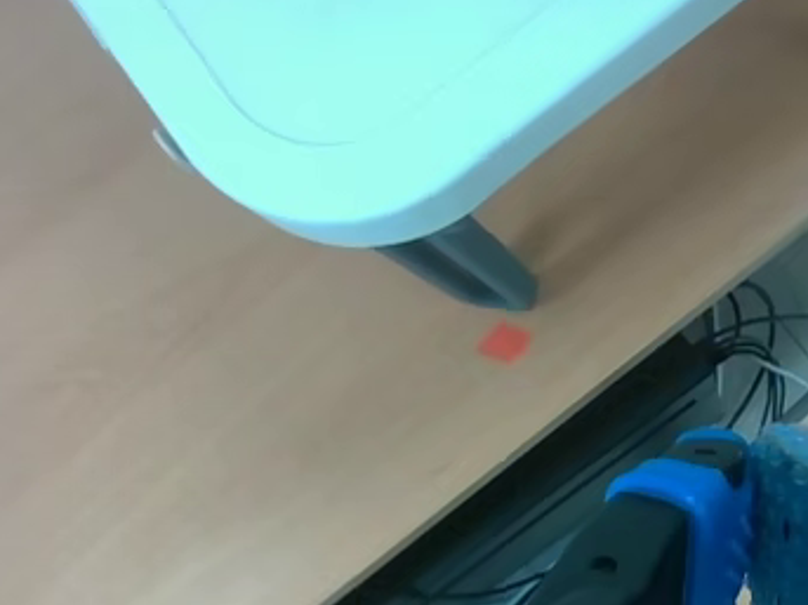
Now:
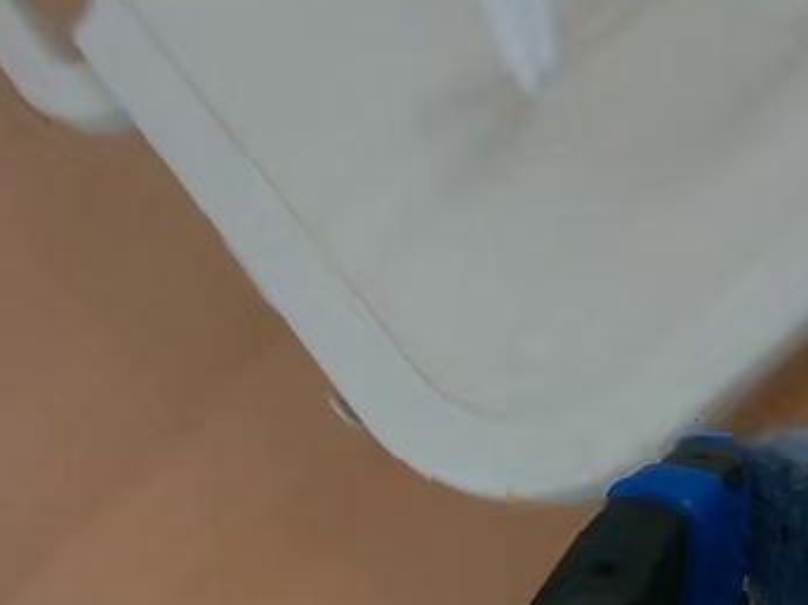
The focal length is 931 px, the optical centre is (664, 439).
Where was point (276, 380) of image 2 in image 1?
[140, 180]
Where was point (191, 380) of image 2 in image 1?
[52, 175]
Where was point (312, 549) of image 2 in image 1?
[171, 347]
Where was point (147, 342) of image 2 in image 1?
[4, 133]
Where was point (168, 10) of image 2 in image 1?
out of view
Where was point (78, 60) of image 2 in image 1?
out of view
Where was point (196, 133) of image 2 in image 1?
out of view
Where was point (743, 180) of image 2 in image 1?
out of view
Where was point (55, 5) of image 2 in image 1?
out of view
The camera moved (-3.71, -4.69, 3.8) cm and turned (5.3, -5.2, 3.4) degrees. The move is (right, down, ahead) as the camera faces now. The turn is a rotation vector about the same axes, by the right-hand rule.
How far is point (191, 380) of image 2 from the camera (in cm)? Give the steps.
Same point in image 1: (52, 175)
Lens distortion: too large to triangulate
Depth by eye ≈ 52.2 cm
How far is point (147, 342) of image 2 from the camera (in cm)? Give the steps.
Same point in image 1: (4, 133)
Lens distortion: too large to triangulate
Depth by eye ≈ 53.1 cm
